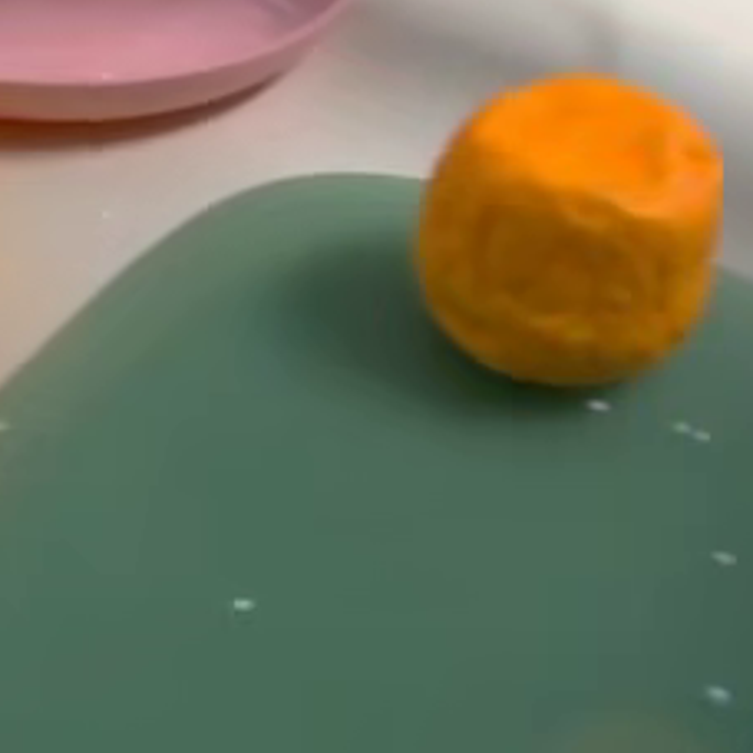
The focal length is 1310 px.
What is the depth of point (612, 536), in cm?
25.7
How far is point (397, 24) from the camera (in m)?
0.430
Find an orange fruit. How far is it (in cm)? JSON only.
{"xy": [573, 229], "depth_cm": 25.8}
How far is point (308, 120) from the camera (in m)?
0.377
